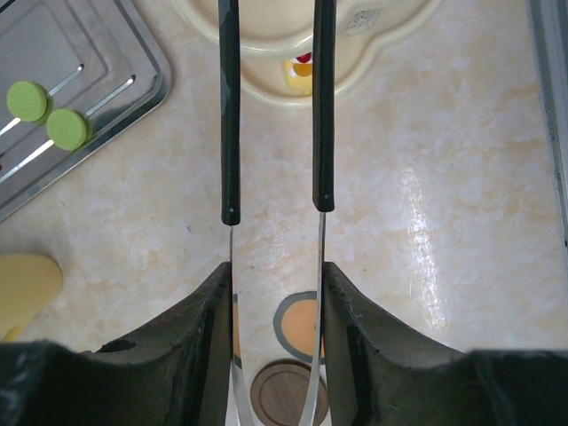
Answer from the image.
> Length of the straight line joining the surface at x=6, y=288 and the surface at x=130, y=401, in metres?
roughly 0.415 m
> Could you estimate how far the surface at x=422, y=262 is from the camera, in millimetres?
roughly 396 mm
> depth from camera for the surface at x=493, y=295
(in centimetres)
roughly 38.8 cm
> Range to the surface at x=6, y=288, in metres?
roughly 0.377 m
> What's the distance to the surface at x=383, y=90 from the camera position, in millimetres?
roughly 382 mm
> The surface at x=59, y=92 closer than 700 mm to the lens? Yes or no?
yes
